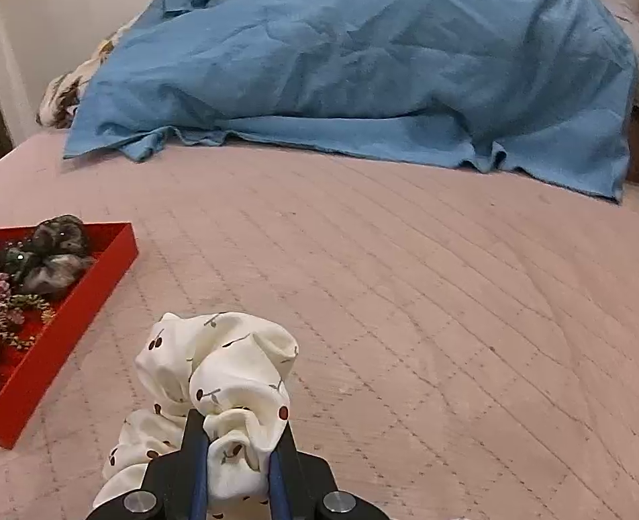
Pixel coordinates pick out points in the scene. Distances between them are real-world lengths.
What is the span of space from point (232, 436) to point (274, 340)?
0.114ft

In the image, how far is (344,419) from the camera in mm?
232

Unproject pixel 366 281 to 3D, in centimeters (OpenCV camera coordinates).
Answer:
(3.9, 1.7, 34.6)

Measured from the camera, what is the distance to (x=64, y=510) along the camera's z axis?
0.535 ft

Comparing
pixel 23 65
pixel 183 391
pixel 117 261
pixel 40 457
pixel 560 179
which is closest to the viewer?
pixel 183 391

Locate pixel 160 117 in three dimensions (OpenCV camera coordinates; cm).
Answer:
(-26.0, -25.3, 64.1)

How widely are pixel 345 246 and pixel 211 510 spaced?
31.0cm

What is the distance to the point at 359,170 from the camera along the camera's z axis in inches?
21.00

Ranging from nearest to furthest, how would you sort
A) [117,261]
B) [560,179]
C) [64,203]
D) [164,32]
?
[117,261] < [64,203] < [560,179] < [164,32]

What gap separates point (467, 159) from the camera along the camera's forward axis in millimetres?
548

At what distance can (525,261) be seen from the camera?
1.216ft

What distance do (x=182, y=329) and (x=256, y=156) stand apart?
49.4 cm

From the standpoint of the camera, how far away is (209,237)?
40.2cm

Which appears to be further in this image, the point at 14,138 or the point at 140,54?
the point at 14,138

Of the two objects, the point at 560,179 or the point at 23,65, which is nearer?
the point at 560,179

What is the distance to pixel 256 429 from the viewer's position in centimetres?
9.6

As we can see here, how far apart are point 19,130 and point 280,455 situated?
1.459m

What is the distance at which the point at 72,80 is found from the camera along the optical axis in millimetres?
743

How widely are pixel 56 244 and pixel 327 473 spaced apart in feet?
1.114

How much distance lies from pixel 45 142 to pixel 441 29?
80.8 cm

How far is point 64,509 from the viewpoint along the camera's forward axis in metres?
0.164

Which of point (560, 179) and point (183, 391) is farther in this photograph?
point (560, 179)

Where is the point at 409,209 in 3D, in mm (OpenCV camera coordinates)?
(100, -57, 448)
